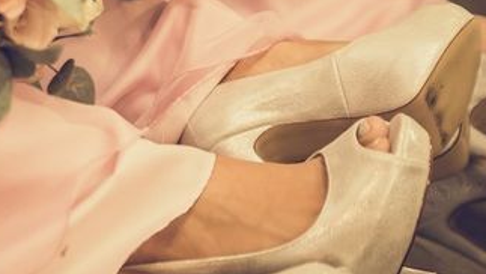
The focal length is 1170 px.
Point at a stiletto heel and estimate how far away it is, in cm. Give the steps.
Location: (342, 220)
Edges: (137, 271), (426, 172)
Size in pixels = sqrt((426 - 137)^2 + (271 - 172)^2) = 305 px
True size: about 21.1 cm
Depth = focal length * true size / size in pixels = 1170 * 21.1 / 305 = 80.9 cm
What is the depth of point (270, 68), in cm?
95.4
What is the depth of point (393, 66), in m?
0.895
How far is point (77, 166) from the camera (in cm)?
77.1
